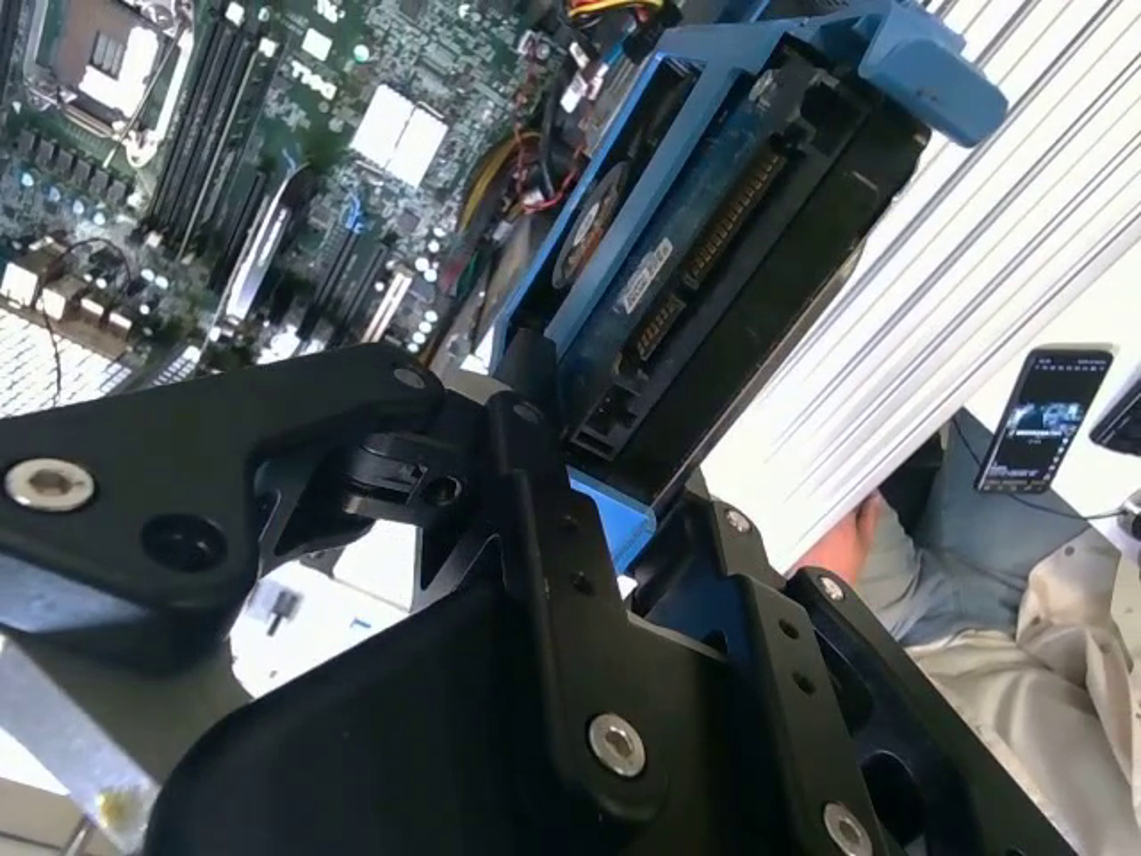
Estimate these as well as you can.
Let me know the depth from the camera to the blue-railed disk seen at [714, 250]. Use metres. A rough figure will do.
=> It's about 0.11 m away.
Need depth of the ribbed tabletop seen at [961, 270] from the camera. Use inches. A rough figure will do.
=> 19 in.
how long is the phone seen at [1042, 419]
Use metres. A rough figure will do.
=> 0.16 m or so.
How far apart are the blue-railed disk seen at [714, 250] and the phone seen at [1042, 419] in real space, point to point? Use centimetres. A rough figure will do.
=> Around 71 cm, point to point.
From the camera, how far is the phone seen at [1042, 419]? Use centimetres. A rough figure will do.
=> I'd estimate 68 cm.
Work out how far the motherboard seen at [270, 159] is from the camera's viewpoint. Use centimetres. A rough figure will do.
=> Its depth is about 42 cm.
